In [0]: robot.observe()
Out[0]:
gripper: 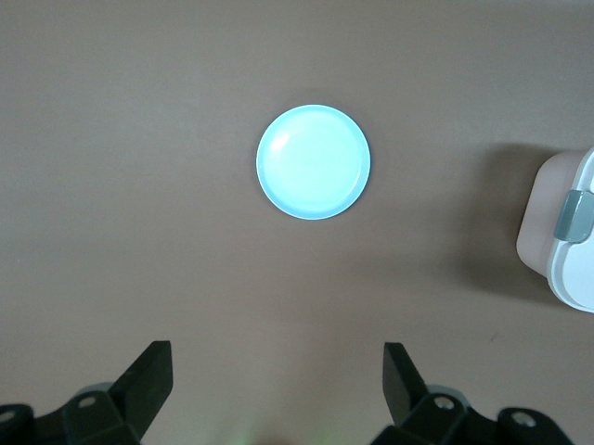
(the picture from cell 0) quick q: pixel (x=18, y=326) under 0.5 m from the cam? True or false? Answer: false
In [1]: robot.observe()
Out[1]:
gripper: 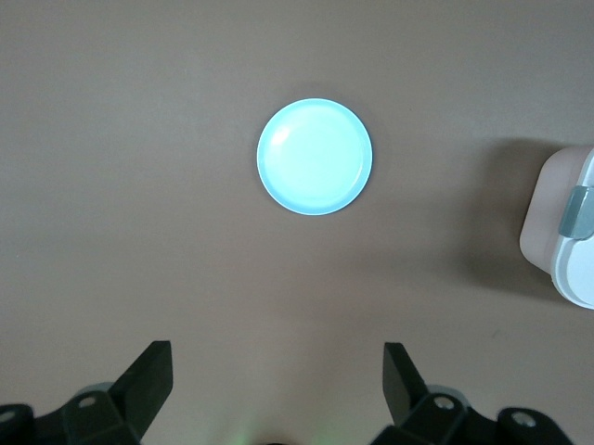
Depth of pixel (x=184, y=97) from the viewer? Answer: about 0.587 m
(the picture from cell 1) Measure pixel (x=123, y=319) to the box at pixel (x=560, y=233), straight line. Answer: about 0.718 m
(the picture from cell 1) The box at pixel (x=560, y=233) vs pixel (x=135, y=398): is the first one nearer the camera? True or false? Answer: false
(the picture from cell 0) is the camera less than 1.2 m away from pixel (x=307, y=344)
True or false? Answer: true
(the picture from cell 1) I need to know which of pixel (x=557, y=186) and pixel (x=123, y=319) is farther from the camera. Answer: pixel (x=123, y=319)
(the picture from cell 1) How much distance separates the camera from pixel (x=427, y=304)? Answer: about 0.634 m
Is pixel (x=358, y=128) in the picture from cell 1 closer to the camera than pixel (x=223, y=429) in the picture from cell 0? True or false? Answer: true
